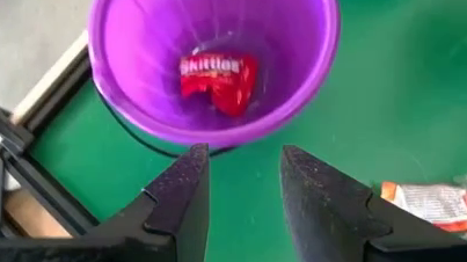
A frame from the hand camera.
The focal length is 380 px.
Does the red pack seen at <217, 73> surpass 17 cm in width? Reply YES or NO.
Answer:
NO
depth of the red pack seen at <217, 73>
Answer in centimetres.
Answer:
Approx. 34.9 cm
